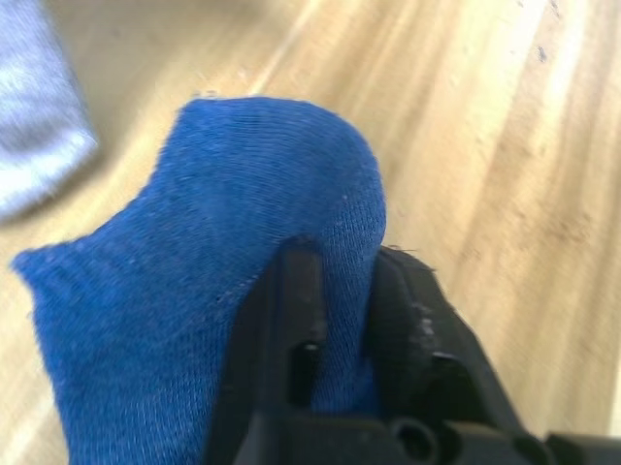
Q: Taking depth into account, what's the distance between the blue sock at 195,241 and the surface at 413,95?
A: approx. 0.135 m
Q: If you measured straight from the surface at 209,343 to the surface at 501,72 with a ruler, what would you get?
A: approx. 0.190 m
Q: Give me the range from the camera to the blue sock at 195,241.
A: approx. 0.099 m
